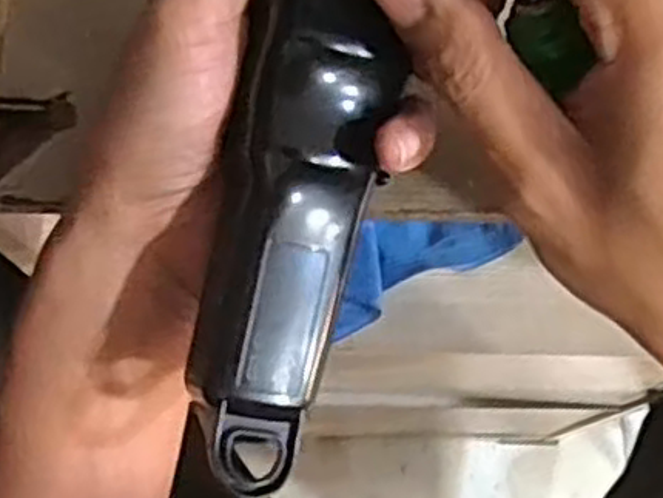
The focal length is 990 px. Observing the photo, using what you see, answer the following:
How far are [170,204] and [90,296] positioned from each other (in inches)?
1.55

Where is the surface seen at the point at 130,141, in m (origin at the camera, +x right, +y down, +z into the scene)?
(-0.056, -0.030, 0.270)

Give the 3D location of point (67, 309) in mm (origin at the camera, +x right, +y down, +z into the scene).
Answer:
(-80, 18, 295)

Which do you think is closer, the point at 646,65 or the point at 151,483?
the point at 646,65

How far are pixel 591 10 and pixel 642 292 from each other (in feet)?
0.229

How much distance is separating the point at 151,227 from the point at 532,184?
109 millimetres

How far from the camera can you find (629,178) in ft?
0.751

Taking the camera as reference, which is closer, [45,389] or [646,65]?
[646,65]

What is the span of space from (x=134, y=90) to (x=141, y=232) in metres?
0.042

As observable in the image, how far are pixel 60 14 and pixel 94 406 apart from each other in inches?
5.59

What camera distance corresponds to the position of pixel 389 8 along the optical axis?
0.834 ft

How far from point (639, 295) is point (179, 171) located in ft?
0.417

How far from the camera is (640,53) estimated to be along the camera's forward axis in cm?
21.7

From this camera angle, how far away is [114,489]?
0.315 metres

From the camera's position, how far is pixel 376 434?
3.846ft

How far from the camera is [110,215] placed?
28.2cm

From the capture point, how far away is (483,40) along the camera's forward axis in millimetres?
245

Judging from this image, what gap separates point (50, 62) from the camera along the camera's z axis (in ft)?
1.135

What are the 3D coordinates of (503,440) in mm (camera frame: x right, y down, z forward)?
(201, 224, 1167)

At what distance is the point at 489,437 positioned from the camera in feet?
3.854
